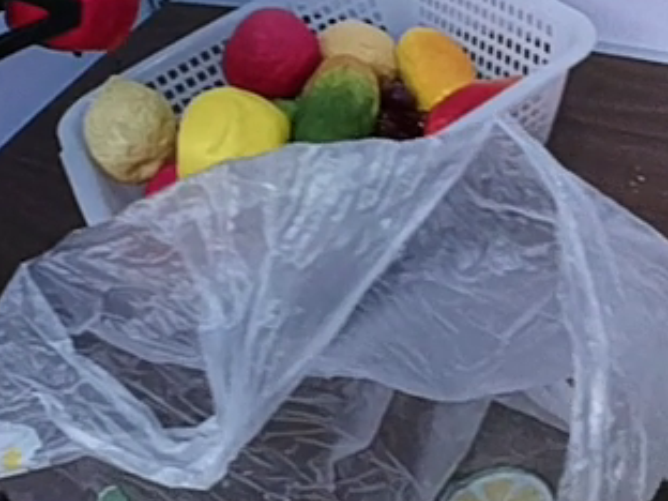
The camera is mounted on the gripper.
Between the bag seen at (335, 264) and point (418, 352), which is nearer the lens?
Pretty sure it's the bag seen at (335, 264).
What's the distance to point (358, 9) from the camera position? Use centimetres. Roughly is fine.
Depth: 62 cm.
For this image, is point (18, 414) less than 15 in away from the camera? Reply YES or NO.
YES
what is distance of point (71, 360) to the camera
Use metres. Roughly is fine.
Roughly 0.24 m.
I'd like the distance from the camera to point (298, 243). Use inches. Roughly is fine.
About 8 in.
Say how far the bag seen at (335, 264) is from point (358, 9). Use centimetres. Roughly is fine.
It's about 47 cm.
